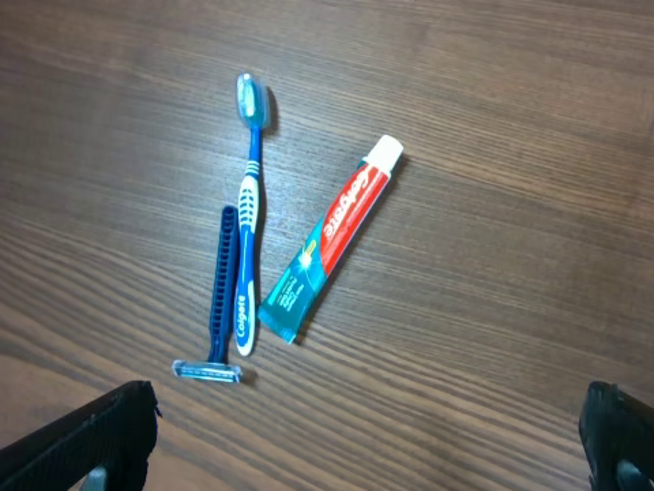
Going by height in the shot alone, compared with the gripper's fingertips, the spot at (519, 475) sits lower.
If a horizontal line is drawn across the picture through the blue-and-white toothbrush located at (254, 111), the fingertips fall below it.
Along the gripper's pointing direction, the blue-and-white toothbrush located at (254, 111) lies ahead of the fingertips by 0.236 m.
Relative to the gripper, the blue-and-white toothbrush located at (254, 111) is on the left.
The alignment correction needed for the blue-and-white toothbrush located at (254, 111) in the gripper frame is 0.078 m left and 0.023 m up.
